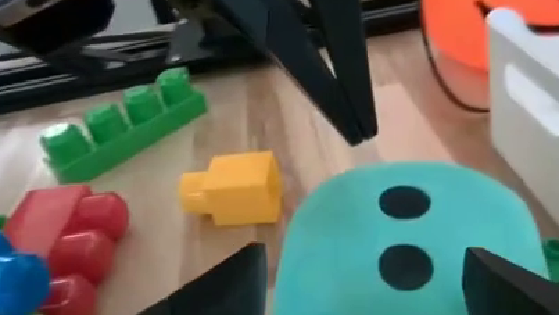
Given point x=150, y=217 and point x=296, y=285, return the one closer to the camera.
Point x=296, y=285 is nearer.
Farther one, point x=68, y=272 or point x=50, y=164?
Point x=50, y=164 lies farther out.
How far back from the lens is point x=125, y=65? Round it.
The depth is 46cm.
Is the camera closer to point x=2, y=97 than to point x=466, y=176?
no
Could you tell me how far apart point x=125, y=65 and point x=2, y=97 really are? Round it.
Around 12cm, point to point.
